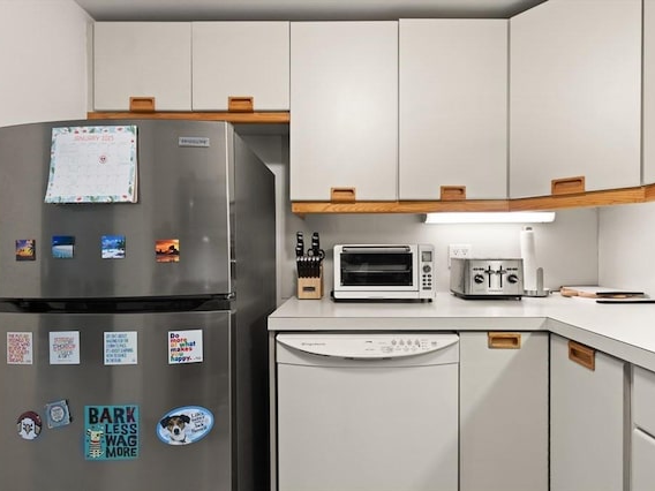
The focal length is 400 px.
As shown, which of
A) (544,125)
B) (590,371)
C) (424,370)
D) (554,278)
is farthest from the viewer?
(554,278)

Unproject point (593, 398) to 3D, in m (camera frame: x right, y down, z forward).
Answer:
(0.78, 0.45, 1.15)

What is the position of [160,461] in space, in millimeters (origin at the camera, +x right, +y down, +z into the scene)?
(-488, 634, 1185)

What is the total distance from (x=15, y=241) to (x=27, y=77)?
0.68m

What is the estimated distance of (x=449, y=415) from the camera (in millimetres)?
1409

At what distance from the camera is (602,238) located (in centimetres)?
208

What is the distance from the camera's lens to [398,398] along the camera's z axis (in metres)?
1.41

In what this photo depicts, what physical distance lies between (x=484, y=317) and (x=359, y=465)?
687 mm

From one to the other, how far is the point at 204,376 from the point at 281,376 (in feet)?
1.04

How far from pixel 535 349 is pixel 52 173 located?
5.47ft

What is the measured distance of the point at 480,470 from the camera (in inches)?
55.7

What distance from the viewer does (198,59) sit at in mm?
1802

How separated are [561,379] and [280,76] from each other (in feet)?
5.39

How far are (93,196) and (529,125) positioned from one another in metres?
1.69

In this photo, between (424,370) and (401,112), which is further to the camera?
(401,112)

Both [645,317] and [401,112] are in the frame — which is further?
[401,112]

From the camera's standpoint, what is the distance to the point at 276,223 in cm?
216

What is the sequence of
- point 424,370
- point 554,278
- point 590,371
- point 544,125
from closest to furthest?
point 590,371 < point 424,370 < point 544,125 < point 554,278

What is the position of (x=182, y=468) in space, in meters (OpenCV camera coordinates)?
(-0.43, 0.66, 1.19)

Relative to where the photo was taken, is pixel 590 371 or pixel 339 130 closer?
pixel 590 371

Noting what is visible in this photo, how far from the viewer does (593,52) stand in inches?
60.6

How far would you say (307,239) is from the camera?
85.6 inches

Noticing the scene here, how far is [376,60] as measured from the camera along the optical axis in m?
1.80
